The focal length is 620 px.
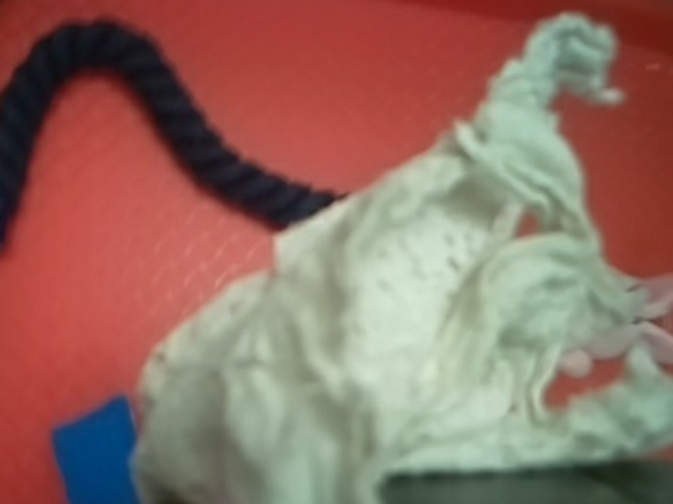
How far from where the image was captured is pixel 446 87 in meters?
0.26

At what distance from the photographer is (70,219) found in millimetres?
222

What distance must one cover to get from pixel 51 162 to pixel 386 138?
128 millimetres

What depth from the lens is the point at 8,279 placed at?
213 millimetres

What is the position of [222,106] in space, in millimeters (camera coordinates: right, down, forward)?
(-43, -56, 242)

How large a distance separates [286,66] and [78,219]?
0.10 m

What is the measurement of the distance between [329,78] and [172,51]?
0.202ft

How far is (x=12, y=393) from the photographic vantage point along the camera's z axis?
0.21 m

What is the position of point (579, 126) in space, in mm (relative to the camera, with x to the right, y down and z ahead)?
(103, -53, 274)

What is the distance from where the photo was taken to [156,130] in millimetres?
234

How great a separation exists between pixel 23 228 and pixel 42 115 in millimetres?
41

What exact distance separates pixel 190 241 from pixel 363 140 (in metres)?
0.08

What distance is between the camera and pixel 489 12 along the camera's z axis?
27.3 centimetres

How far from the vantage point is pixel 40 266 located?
216 mm

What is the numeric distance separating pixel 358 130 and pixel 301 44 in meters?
0.04

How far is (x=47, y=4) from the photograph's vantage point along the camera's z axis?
0.764 ft

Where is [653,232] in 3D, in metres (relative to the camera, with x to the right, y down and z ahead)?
(0.137, -0.009, 0.275)

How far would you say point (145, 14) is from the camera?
0.24m
